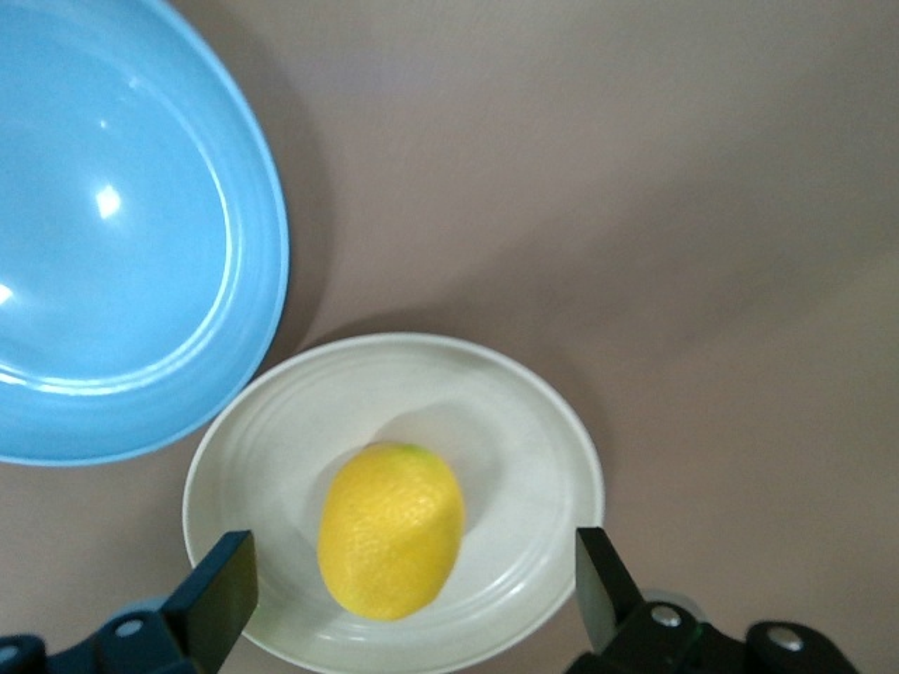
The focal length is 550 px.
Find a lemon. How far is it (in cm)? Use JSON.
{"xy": [391, 531], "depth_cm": 21.3}
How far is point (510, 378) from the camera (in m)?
0.238
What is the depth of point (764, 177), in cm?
24.3
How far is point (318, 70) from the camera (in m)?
0.212
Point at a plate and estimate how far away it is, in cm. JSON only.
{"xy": [562, 465], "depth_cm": 25.8}
